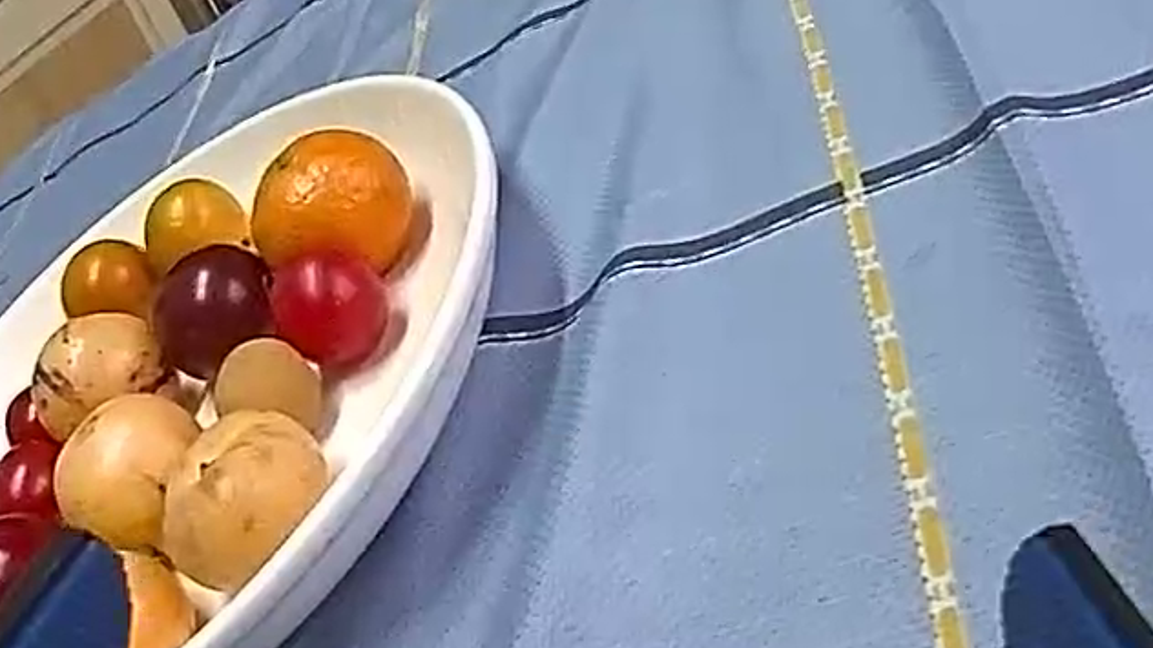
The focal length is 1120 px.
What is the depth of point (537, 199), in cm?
32.6
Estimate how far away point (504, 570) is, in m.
0.229
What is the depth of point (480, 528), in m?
0.241
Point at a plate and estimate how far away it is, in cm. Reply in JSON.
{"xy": [402, 413], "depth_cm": 22.3}
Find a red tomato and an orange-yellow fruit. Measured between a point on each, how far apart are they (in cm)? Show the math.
Red tomato: pixel (331, 305), depth ≈ 28.7 cm
Orange-yellow fruit: pixel (331, 190), depth ≈ 30.9 cm
Gap in the image plane ≈ 3.1 cm
Depth gap = 30.9 − 28.7 = 2.2 cm
Total distance = √(gap in the image plane² + depth gap²) = √(3.1² + 2.2²) = 3.8 cm
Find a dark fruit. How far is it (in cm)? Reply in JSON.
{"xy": [210, 305], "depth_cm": 31.0}
